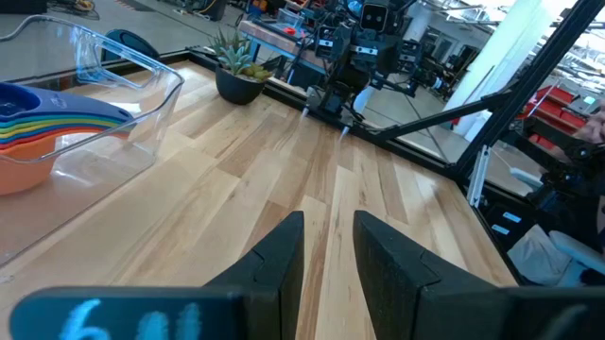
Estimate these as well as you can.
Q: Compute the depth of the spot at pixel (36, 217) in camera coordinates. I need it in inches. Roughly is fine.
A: 10 in
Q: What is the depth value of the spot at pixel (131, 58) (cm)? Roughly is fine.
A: 35 cm
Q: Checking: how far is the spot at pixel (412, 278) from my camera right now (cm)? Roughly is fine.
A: 6 cm
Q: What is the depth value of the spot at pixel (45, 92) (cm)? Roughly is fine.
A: 27 cm
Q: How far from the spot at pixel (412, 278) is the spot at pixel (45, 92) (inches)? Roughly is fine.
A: 13 in
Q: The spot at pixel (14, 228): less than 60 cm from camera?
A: yes
